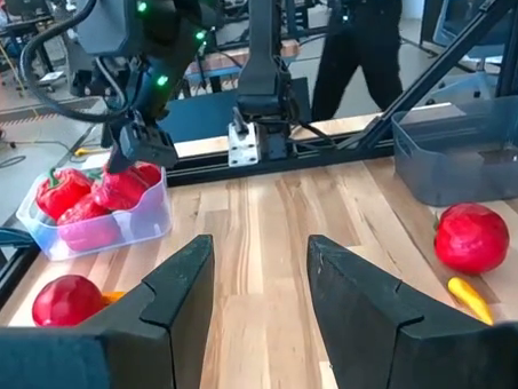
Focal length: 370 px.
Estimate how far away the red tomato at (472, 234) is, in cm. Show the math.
Real span ≈ 6.9 cm
Edge pixels: (463, 272), (480, 205)
Apparent span = √((480 − 463)² + (272 − 205)²) = 69 px
Distance from the camera = focal length × real span ÷ apparent span = 370 × 6.9 ÷ 69 = 37.0 cm
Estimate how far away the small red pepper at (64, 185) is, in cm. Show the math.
Real span ≈ 7.4 cm
Edge pixels: (41, 209), (79, 171)
Apparent span = √((79 − 41)² + (209 − 171)²) = 54 px
Distance from the camera = focal length × real span ÷ apparent span = 370 × 7.4 ÷ 54 = 50.7 cm
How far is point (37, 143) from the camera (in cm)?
357.2
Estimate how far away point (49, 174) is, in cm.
54.8
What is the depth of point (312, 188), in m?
0.561
